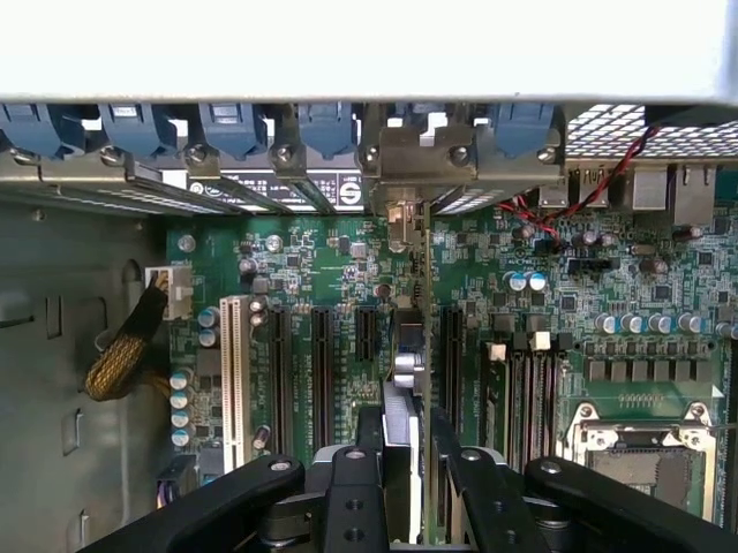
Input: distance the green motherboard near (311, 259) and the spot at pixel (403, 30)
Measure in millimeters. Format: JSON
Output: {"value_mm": 160}
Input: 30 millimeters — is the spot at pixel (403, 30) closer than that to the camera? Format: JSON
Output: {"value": false}
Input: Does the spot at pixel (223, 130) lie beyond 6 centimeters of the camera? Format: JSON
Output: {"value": true}
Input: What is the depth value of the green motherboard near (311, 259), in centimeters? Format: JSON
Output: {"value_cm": 21.7}
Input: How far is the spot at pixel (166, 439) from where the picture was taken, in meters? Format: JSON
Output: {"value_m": 0.219}
